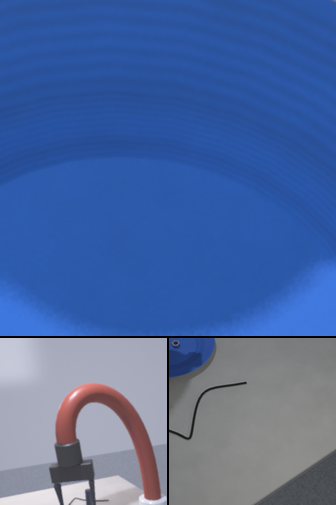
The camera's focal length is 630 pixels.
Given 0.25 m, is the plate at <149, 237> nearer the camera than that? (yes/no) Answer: yes
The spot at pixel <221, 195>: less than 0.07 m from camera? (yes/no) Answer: no
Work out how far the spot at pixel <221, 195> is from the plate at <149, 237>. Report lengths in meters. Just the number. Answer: 0.019
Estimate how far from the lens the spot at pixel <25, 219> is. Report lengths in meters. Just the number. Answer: 0.143
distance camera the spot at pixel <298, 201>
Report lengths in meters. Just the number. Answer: 0.136
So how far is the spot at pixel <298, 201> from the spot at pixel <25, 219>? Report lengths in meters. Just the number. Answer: 0.061
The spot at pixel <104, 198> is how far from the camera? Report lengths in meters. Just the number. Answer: 0.141
